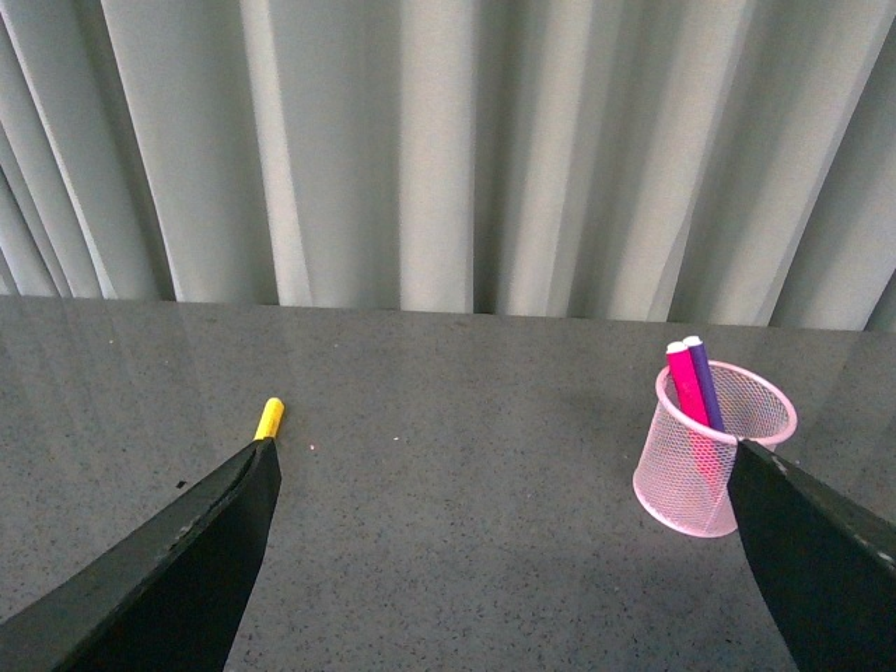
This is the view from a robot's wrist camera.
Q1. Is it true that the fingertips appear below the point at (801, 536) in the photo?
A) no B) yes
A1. A)

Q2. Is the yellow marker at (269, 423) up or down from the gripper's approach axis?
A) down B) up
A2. A)

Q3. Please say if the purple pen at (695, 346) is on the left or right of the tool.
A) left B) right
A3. B)

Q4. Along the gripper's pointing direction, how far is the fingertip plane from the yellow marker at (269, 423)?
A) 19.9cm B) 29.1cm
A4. B)

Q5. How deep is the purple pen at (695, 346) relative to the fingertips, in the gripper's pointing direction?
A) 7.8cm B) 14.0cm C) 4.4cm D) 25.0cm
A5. D)

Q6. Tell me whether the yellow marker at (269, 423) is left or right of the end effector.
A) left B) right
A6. A)

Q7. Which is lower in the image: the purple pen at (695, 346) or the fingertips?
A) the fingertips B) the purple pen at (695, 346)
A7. A)

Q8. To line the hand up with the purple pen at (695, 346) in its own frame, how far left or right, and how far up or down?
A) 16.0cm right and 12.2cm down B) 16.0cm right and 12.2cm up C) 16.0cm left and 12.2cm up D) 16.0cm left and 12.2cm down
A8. A)

